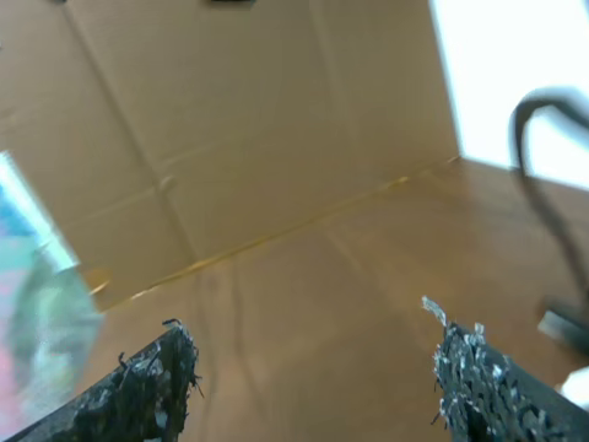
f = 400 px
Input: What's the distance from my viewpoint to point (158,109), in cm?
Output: 71.3 cm.
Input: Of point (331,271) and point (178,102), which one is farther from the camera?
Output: Point (178,102).
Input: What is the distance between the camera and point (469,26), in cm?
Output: 67.7 cm.
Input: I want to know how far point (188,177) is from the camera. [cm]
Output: 75.9 cm.
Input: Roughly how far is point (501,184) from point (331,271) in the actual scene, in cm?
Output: 33.5 cm.
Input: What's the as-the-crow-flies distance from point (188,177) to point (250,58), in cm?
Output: 24.7 cm.
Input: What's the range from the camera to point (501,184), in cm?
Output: 67.4 cm.
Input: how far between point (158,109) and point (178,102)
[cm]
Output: 3.7 cm.
